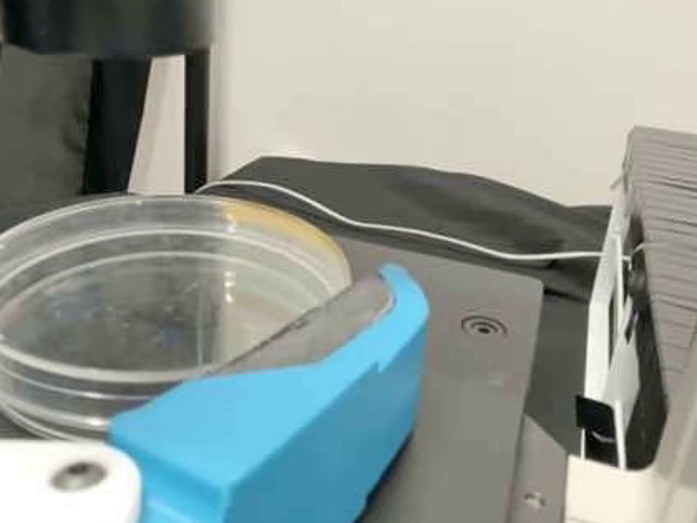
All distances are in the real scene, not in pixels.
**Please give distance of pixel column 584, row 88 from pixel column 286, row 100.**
roughly 31.7 centimetres

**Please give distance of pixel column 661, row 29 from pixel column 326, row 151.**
roughly 35.9 centimetres

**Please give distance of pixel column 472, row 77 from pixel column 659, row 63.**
roughly 17.0 centimetres

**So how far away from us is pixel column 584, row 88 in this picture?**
roughly 71.9 centimetres

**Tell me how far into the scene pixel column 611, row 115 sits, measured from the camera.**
roughly 72.3 centimetres

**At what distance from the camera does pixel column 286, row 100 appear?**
roughly 83.3 centimetres

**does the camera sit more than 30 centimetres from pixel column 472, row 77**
yes

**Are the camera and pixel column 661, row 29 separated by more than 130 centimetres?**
no

